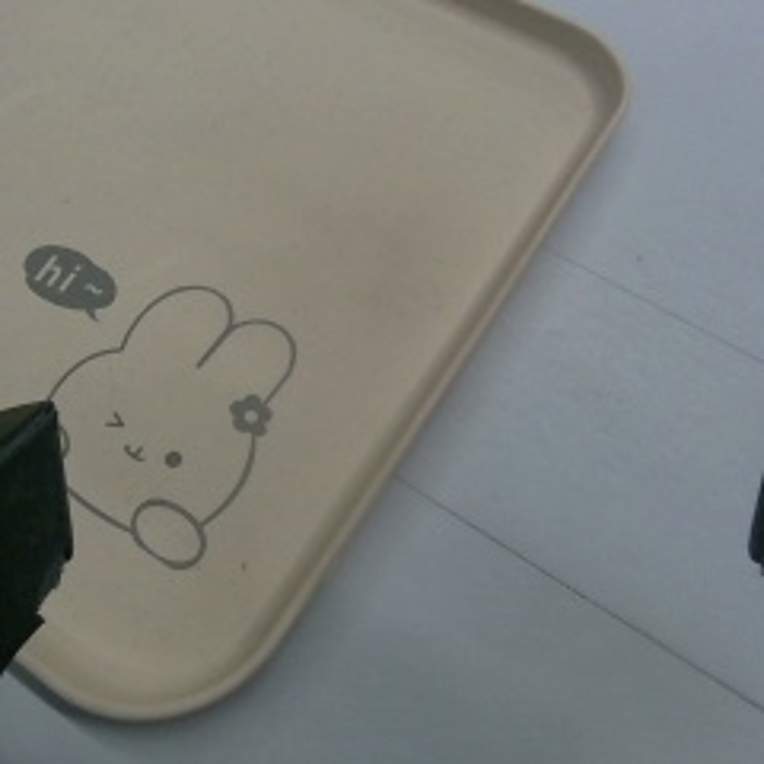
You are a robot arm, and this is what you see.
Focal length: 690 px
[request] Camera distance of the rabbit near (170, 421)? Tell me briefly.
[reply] The z-distance from the camera to the rabbit near (170, 421) is 19.0 cm.
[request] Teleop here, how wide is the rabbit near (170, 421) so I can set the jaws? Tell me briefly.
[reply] Side to side, the width of the rabbit near (170, 421) is about 5.9 cm.
